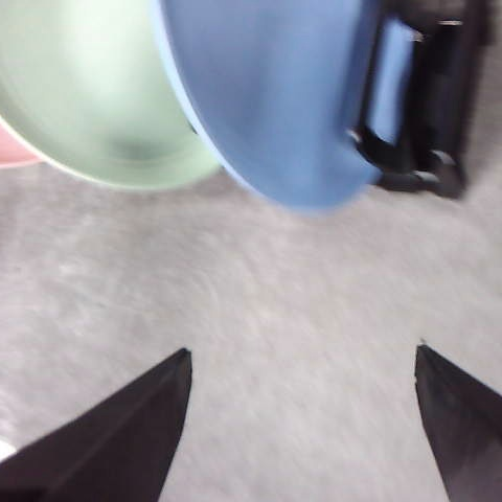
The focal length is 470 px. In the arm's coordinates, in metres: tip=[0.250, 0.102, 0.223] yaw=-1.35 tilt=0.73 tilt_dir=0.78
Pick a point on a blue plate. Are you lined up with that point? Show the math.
Blue plate: pixel (267, 94)
Spot straight below the gripper: (435, 362)
Gap right in the picture: about -0.056 m
Gap up in the picture: about 0.134 m
Picture right, in the arm's axes = (cos(yaw), sin(yaw)) = (cos(-1.35), sin(-1.35)) = (0.219, -0.976)
Picture up, in the arm's axes = (-sin(yaw), cos(yaw)) = (0.976, 0.219)
Move = gap right * picture right + gap up * picture up = -0.056 * (0.219, -0.976) + 0.134 * (0.976, 0.219) = (0.119, 0.084) m
New position = tip + move = (0.250, 0.102) + (0.119, 0.084) = (0.369, 0.186) m
Distance to move = sqrt(0.119^2 + 0.084^2) = 0.146 m
Lined up (within 0.02 m)? 0.146 >= 0.02, so no
